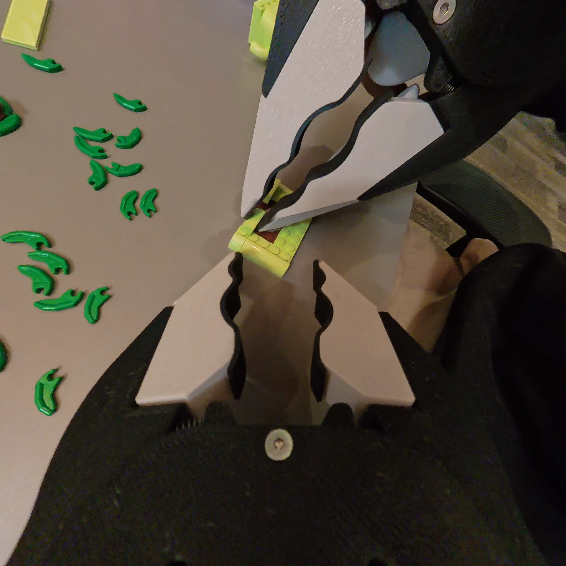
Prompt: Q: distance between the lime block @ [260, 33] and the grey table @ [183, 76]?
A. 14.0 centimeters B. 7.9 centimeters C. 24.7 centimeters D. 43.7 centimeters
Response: B

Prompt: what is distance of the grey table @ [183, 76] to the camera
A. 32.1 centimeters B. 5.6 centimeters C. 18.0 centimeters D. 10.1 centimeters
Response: C

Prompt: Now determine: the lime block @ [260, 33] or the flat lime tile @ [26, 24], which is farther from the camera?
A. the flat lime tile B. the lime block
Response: B

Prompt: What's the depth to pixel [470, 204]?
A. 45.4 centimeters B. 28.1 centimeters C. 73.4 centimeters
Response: B

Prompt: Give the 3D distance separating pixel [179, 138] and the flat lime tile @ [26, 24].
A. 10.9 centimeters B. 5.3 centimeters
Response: A

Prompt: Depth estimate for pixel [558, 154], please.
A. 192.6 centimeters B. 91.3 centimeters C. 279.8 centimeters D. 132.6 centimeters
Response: A

